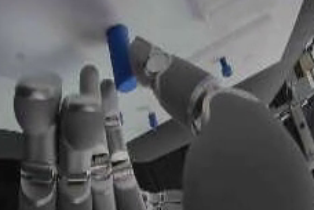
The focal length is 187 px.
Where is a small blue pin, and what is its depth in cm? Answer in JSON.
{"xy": [119, 58], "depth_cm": 11.7}
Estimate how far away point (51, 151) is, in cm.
7.1
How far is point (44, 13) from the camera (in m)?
0.100
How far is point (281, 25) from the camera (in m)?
0.201
